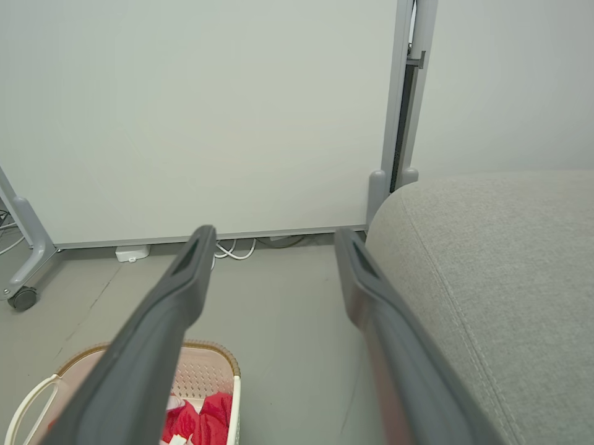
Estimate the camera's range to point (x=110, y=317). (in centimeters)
71.8 cm.
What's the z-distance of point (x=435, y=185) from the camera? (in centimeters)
47.5 cm.
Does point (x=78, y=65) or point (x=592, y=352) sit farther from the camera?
Point (x=78, y=65).
